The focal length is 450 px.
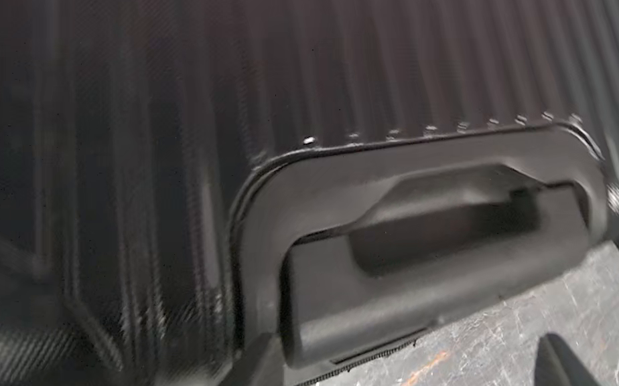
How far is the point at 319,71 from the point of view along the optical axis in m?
0.166

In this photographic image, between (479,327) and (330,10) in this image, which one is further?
(479,327)

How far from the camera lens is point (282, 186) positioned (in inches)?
6.17

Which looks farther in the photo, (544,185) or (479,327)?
(479,327)

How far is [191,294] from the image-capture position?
0.494 ft

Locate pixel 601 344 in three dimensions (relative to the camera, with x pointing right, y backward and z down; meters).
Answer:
(0.302, -0.446, 0.148)

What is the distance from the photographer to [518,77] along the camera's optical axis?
7.99 inches

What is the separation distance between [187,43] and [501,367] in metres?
0.390

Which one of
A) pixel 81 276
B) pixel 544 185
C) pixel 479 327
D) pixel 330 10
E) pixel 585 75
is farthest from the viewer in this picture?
pixel 479 327

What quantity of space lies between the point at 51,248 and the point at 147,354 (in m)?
0.038

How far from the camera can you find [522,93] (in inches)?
7.99

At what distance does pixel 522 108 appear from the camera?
200 millimetres

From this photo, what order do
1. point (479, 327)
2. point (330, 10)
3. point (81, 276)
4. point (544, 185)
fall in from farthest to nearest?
point (479, 327), point (544, 185), point (330, 10), point (81, 276)

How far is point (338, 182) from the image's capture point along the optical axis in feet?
0.533

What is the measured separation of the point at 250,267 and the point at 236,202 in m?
0.020

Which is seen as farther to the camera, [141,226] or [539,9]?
[539,9]

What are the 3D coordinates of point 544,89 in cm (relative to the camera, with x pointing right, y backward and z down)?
(12.1, -20.9, -4.9)

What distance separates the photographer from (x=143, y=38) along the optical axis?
0.491ft

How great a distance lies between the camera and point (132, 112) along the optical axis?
0.482 ft

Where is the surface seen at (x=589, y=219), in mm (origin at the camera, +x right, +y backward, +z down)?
(147, -218, 14)

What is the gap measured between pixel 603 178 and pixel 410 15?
0.453 feet

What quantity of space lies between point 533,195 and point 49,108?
190 millimetres

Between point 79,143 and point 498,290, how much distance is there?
159 millimetres
